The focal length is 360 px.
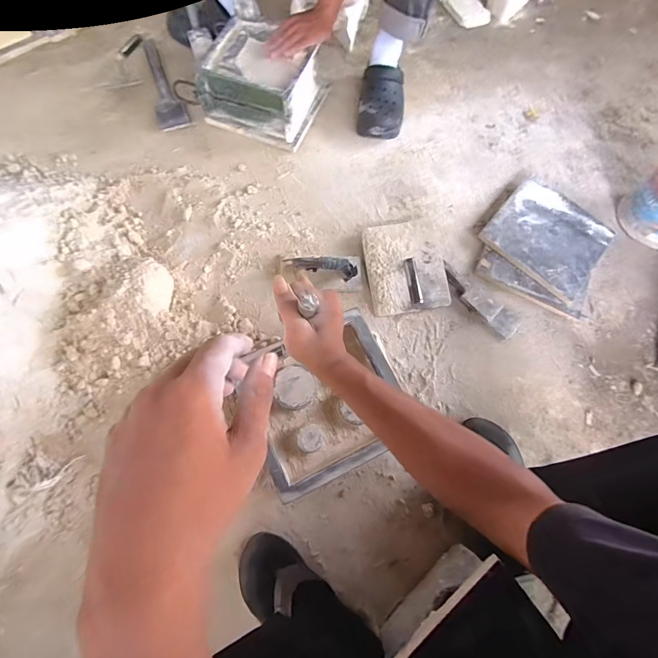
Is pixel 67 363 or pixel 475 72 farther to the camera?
pixel 475 72

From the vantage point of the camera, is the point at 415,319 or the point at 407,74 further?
the point at 407,74

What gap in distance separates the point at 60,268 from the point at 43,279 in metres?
0.036

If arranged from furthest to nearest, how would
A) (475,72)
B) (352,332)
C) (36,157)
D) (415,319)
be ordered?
1. (475,72)
2. (36,157)
3. (415,319)
4. (352,332)

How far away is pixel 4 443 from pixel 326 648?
59.2cm

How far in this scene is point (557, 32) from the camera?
1.101 metres

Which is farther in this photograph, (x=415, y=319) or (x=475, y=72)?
(x=475, y=72)

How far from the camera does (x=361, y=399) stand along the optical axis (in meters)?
0.396

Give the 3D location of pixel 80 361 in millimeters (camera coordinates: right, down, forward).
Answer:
(-477, 63, 700)

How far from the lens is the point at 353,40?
1.004m

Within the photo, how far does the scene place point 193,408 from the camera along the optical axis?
7.08 inches

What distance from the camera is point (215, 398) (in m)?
0.190

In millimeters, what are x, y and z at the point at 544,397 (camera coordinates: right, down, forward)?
(440, 140, 743)

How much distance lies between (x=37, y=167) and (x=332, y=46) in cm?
82.2

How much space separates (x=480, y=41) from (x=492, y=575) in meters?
1.328

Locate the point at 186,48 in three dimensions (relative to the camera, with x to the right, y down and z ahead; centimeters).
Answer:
(-37.0, -72.9, 94.4)

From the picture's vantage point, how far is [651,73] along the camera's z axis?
108.5 cm

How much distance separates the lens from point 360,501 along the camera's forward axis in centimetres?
66.1

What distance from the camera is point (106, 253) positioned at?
74.1 cm

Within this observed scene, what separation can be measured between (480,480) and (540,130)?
100.1 cm

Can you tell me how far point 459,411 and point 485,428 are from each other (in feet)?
0.181

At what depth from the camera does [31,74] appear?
973mm

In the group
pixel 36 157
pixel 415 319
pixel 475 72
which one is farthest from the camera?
pixel 475 72
